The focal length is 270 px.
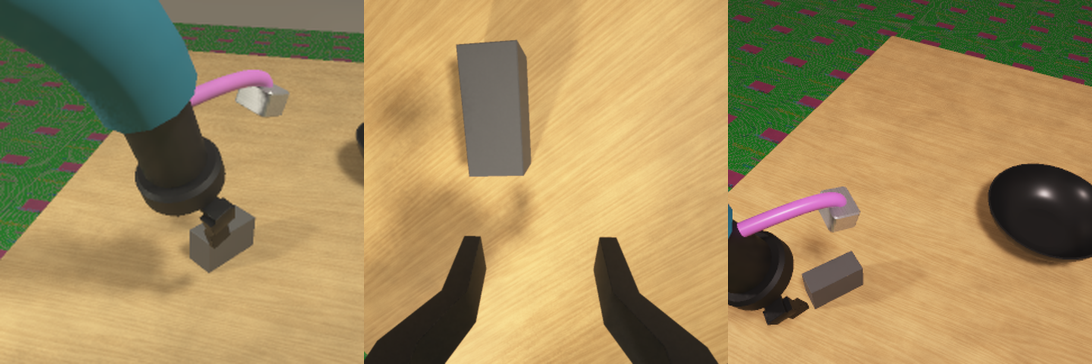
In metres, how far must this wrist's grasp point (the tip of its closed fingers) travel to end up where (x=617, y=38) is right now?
0.147

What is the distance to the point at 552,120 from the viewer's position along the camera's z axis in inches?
7.54

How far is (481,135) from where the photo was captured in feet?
0.500

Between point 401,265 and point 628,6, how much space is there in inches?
10.28

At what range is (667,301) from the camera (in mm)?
221

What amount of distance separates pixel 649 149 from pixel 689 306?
0.132 meters

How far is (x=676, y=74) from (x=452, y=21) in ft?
0.504

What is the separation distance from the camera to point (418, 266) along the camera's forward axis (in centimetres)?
22.6

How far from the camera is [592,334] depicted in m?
0.232

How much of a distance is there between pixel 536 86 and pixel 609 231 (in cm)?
12.1

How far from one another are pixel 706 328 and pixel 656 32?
0.751 ft

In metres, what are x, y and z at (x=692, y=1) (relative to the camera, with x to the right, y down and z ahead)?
(0.090, -0.111, 0.171)

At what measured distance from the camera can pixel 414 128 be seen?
0.648 ft

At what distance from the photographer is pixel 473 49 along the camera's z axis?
0.142m

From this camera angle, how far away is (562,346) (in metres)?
0.237

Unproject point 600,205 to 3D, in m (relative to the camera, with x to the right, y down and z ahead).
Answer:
(0.041, 0.017, 0.205)

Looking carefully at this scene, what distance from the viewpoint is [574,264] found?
0.714 ft

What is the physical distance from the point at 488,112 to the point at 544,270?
136 millimetres

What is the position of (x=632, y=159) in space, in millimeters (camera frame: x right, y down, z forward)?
(62, -16, 195)
